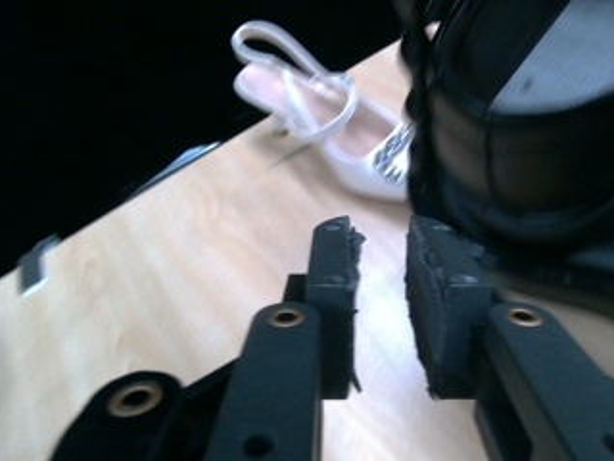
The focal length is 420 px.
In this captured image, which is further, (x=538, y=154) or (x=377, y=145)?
(x=377, y=145)

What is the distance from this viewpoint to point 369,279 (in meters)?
0.312

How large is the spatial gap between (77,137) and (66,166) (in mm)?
75

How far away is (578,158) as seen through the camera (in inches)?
4.83

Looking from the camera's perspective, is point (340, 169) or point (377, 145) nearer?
point (340, 169)

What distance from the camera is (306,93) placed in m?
0.381

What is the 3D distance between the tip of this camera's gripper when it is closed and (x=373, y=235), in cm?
22.7

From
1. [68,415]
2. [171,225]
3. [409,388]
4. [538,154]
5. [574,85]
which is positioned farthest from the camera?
[171,225]

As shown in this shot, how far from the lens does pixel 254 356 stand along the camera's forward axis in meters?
0.062

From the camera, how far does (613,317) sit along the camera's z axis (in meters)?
0.158

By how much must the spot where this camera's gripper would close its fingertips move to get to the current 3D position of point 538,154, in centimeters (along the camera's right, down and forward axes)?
(5.1, -3.0, 0.9)

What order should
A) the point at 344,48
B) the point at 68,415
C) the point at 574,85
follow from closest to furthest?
the point at 574,85 → the point at 68,415 → the point at 344,48

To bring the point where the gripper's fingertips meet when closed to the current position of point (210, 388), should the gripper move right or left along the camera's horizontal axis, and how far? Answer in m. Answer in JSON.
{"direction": "left", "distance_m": 0.034}

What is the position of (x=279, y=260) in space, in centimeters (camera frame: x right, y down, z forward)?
(-2.2, 2.4, 34.5)

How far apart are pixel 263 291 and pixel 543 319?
0.906 ft

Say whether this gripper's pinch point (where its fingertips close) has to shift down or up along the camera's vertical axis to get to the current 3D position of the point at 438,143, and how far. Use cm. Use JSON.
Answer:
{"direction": "up", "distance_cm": 3.8}

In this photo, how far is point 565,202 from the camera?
146mm

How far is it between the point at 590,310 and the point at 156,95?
3.519ft

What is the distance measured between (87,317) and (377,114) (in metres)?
0.298

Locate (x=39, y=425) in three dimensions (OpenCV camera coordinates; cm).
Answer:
(-18.8, 13.8, 31.3)

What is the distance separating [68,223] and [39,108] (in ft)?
0.972

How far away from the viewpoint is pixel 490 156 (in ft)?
0.410

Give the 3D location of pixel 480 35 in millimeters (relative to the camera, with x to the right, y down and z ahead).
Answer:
(68, -77, 158)

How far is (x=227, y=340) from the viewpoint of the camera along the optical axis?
1.028 ft

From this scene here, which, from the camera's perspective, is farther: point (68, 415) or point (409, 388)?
point (68, 415)

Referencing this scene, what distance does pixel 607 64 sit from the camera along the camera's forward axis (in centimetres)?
15.9
